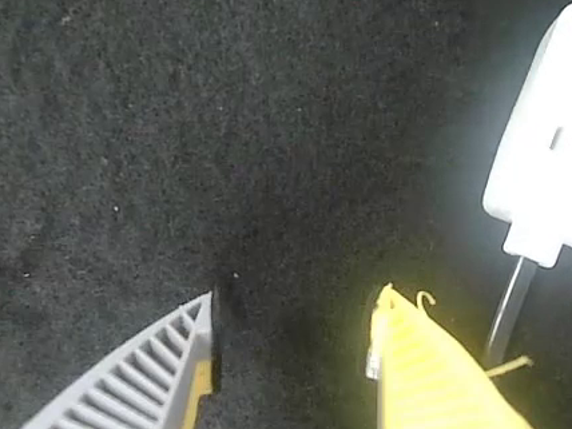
The spot at pixel (484, 222) is less than 8 in from camera, true? (yes/no)

Yes.

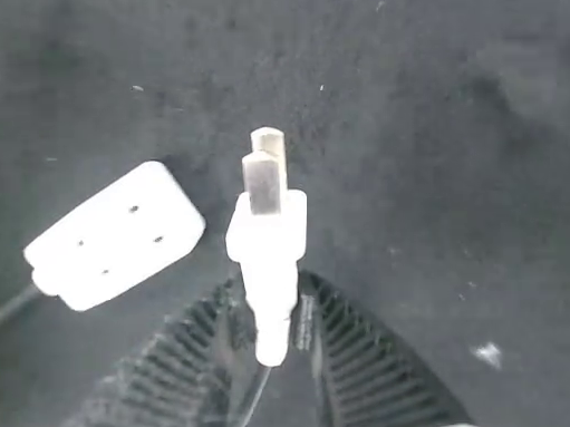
The spot at pixel (35, 10) is less than 3.6 in from camera, true? (yes/no)

No.

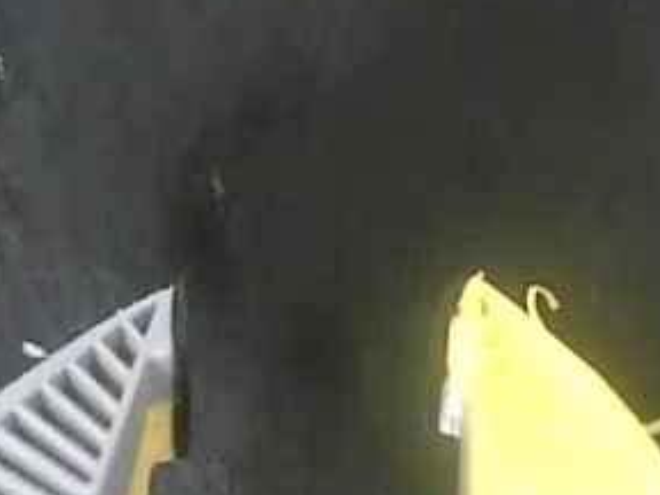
The spot at pixel (367, 292) is less than 4 in from camera, true? (yes/no)

No.

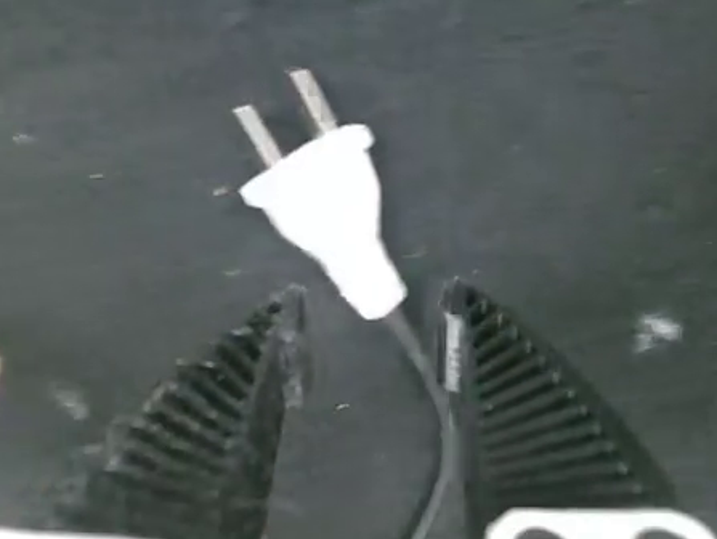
The spot at pixel (87, 366) is less than 3 in from camera, true? (yes/no)

No.

